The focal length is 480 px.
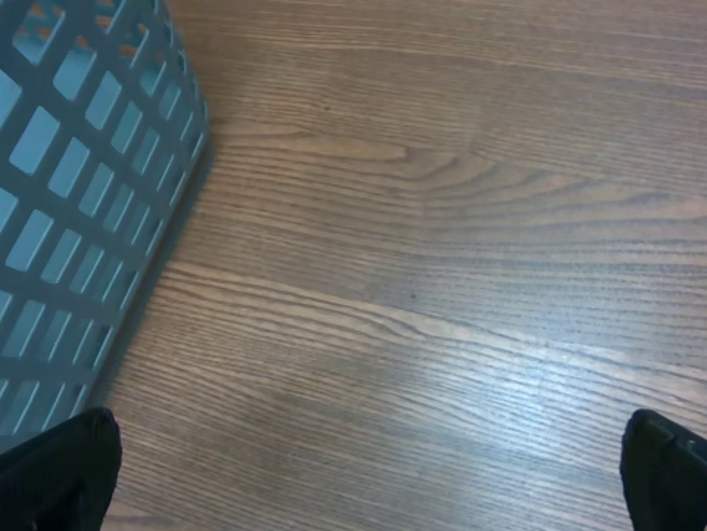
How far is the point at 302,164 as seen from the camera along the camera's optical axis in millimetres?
368

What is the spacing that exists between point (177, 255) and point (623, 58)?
1.226ft

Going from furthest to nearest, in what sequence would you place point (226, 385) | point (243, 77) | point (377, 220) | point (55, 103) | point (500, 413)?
point (243, 77) → point (377, 220) → point (226, 385) → point (500, 413) → point (55, 103)

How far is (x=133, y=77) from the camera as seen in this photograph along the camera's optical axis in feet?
0.788

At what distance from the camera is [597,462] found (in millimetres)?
280

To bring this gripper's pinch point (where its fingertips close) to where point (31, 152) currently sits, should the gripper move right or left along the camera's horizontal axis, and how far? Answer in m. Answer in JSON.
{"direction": "left", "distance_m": 0.132}

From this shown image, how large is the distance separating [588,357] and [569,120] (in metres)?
0.176

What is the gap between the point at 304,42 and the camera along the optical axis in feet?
1.332

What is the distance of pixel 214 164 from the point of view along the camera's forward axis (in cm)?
37.8

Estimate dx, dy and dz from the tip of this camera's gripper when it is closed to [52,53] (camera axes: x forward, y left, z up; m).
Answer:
(0.096, 0.121, 0.118)

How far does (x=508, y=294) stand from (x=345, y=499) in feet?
0.549

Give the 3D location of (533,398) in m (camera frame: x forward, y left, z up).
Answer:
(0.296, -0.113, -0.084)

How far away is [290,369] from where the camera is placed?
0.320 metres

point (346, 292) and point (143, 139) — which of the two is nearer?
point (143, 139)

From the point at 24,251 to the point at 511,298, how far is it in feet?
0.892

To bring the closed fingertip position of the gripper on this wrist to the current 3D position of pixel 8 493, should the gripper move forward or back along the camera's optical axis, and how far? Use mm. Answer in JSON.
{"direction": "back", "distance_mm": 29}

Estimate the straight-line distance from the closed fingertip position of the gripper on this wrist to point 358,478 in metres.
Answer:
0.222

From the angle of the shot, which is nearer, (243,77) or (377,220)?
(377,220)

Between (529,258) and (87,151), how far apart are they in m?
0.268

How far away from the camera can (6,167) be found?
18.6cm

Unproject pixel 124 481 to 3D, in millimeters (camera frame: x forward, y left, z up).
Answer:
(311, 149, -140)

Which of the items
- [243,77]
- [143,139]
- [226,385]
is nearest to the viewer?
[143,139]

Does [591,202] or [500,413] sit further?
[591,202]

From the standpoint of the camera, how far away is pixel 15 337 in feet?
0.705

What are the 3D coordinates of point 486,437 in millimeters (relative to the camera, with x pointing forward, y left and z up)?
(293, -83, -106)

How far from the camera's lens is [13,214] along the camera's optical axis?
0.195 meters

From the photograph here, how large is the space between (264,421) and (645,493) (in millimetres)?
264
